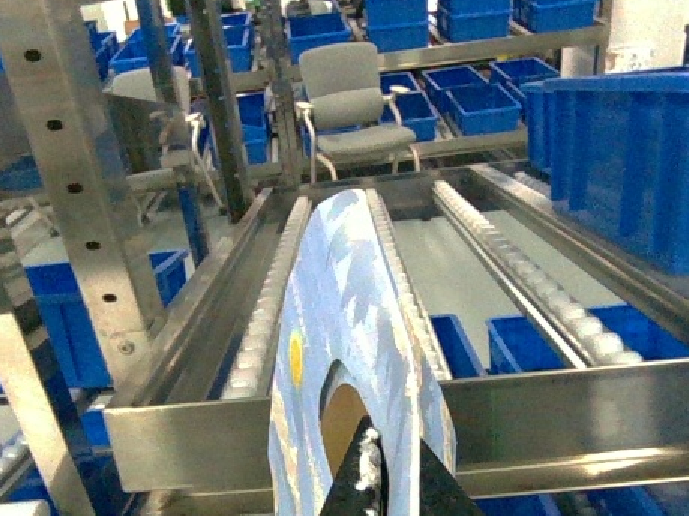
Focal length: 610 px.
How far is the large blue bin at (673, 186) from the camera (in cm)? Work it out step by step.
Actual size ≈ 18.2 cm
Opposite edges: (667, 70), (679, 272)
Size in pixels = √((679 - 667)² + (272 - 70)²) = 202 px
Depth = focal length · actual size / size in pixels = 610 · 18.2 / 202 = 55.0 cm
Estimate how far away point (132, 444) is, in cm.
44.0
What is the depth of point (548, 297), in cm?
61.6
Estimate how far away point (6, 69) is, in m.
0.44
